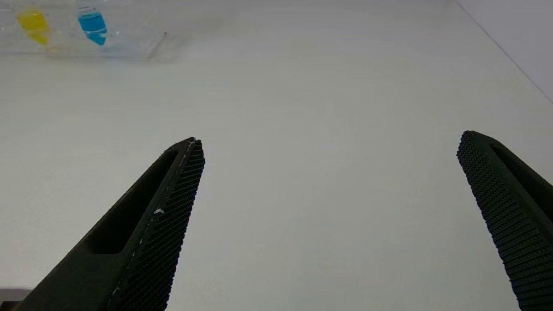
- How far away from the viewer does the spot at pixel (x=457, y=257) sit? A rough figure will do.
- About 25 cm.
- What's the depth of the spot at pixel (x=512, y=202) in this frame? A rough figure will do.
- The camera is 8 cm from the spot at pixel (x=512, y=202).
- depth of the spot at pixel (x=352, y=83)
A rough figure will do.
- 44 cm, roughly.
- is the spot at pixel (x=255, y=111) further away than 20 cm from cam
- yes
